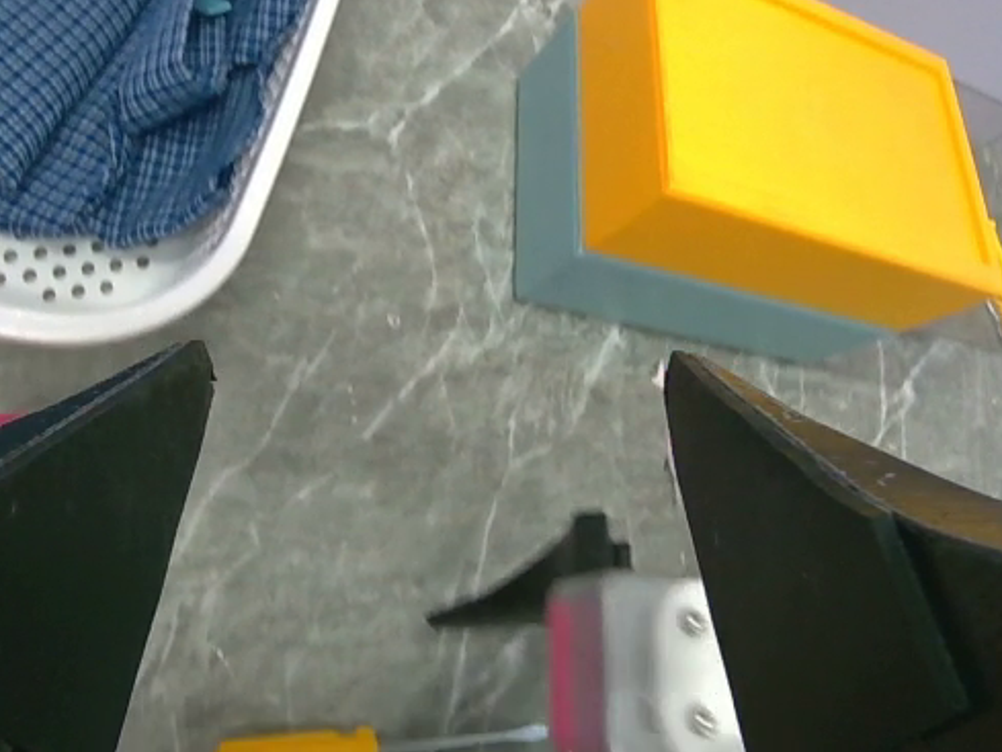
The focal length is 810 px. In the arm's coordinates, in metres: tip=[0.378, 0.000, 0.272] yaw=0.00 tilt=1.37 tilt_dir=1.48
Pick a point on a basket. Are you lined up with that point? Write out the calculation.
Basket: pixel (68, 291)
Spot straight below the gripper: (214, 544)
Gap right in the picture ≈ -0.083 m
Gap up in the picture ≈ 0.103 m
Picture right, in the arm's axes = (cos(yaw), sin(yaw)) = (cos(0.00), sin(0.00)) = (1.000, 0.000)
Picture up, in the arm's axes = (-sin(yaw), cos(yaw)) = (0.000, 1.000)
Move = gap right * picture right + gap up * picture up = -0.083 * (1.000, 0.000) + 0.103 * (0.000, 1.000) = (-0.083, 0.103) m
New position = tip + move = (0.378, 0.000) + (-0.083, 0.103) = (0.295, 0.103) m
Distance to move = sqrt((-0.083)^2 + 0.103^2) = 0.132 m
Lined up (within 0.02 m)? 0.132 >= 0.02, so no
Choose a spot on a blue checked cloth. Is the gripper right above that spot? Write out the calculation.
Blue checked cloth: pixel (27, 80)
Spot straight below the gripper: (214, 544)
Gap right in the picture ≈ -0.117 m
Gap up in the picture ≈ 0.175 m
Picture right, in the arm's axes = (cos(yaw), sin(yaw)) = (cos(0.00), sin(0.00)) = (1.000, 0.000)
Picture up, in the arm's axes = (-sin(yaw), cos(yaw)) = (0.000, 1.000)
Move = gap right * picture right + gap up * picture up = -0.117 * (1.000, 0.000) + 0.175 * (0.000, 1.000) = (-0.117, 0.175) m
New position = tip + move = (0.378, 0.000) + (-0.117, 0.175) = (0.261, 0.175) m
Distance to move = sqrt((-0.117)^2 + 0.175^2) = 0.211 m
Lined up (within 0.02 m)? 0.211 >= 0.02, so no
